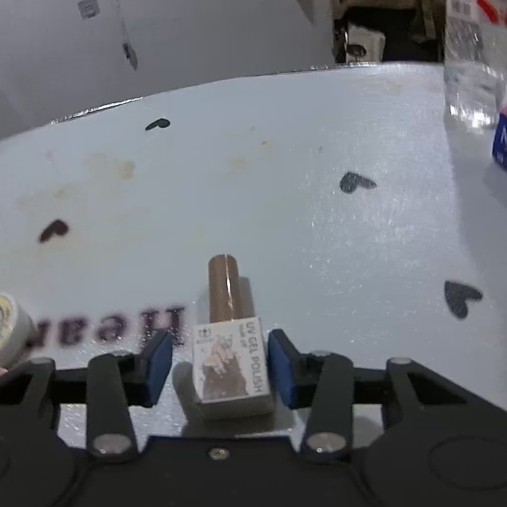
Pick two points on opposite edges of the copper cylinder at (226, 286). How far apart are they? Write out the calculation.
Actual size ≈ 1.3 cm
Endpoints: (209, 289), (239, 285)
Size in pixels = √((239 − 209)² + (289 − 285)²) = 30 px
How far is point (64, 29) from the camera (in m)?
0.817
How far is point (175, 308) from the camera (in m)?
0.192
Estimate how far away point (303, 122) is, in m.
0.317
